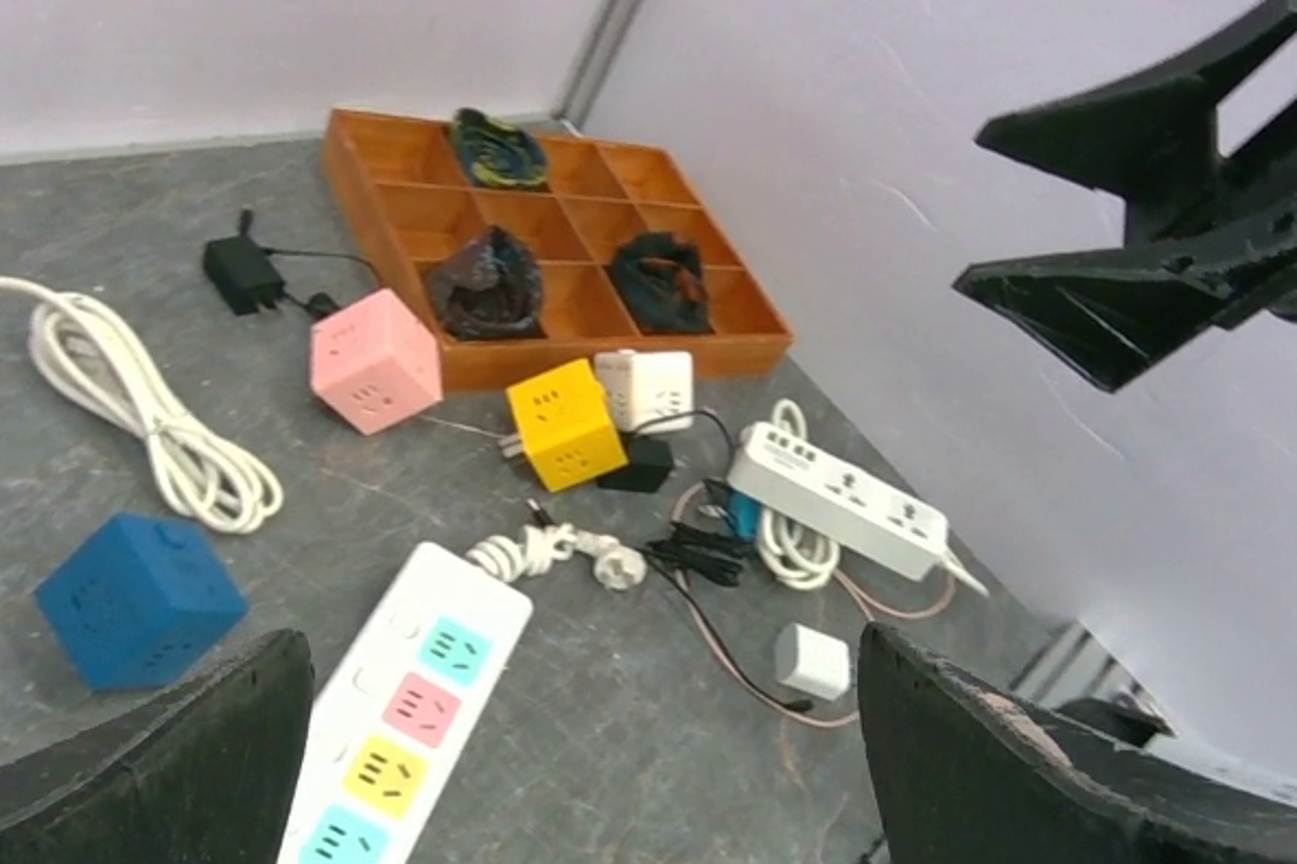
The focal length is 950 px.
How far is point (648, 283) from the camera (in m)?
0.745
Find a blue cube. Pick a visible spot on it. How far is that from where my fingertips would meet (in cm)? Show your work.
Where the fingertips would meet: pixel (580, 645), depth ≈ 14.9 cm
Blue cube: pixel (143, 602), depth ≈ 42.4 cm
Ahead = object depth - fingertip depth = 42.4 - 14.9 = 27.5 cm
Right of the fingertips ≈ -20.1 cm
Down from the fingertips ≈ 1.5 cm
Straight-line distance = √(ahead² + right² + down²) = √(27.5² + (-20.1)² + 1.5²) = 34.1 cm
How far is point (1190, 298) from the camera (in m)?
0.351
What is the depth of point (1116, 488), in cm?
78.7
